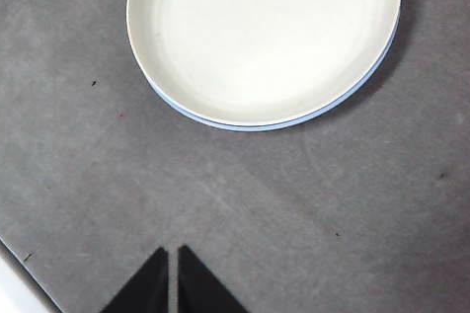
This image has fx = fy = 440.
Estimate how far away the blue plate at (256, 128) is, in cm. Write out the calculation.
Actual size ≈ 19.9 cm
Edge pixels: (126, 25), (398, 25)
Size in pixels = 398 - 126 = 272 px
Distance = focal length * actual size / size in pixels = 440 * 19.9 / 272 = 32.2 cm
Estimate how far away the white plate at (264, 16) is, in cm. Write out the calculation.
Actual size ≈ 19.9 cm
Edge pixels: (126, 25), (397, 25)
Size in pixels = 397 - 126 = 271 px
Distance = focal length * actual size / size in pixels = 440 * 19.9 / 271 = 32.3 cm
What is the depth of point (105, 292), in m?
0.338
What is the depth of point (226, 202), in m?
0.332
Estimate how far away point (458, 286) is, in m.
0.277
